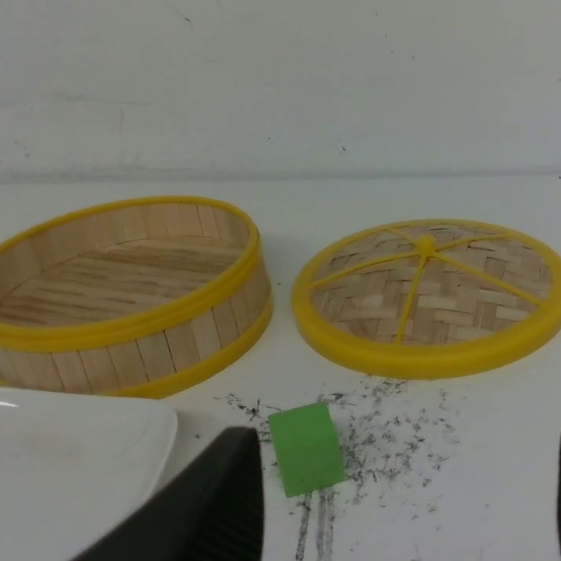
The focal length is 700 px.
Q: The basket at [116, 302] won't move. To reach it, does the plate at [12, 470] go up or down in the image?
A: Up.
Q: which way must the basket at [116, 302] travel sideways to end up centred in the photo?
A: Right.
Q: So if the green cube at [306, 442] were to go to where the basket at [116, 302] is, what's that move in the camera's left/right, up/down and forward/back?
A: 0.168m to the left, 0.075m up, 0.173m forward.
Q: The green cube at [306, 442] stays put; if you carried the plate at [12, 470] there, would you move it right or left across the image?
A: Right.
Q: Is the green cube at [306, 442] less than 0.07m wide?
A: Yes.
